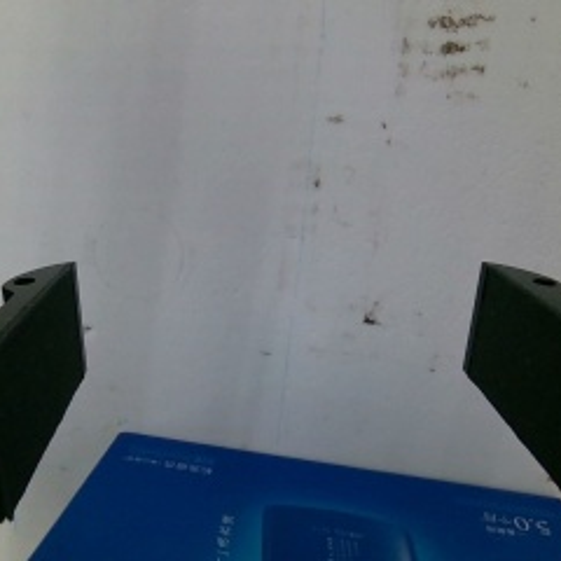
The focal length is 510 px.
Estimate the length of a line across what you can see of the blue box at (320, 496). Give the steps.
True size ≈ 24.3 cm
Edge pixels: (75, 496), (541, 496)
Apparent size = 541 - 75 = 466 px
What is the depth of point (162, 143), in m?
0.259
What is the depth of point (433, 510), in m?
0.251
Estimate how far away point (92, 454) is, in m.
0.304
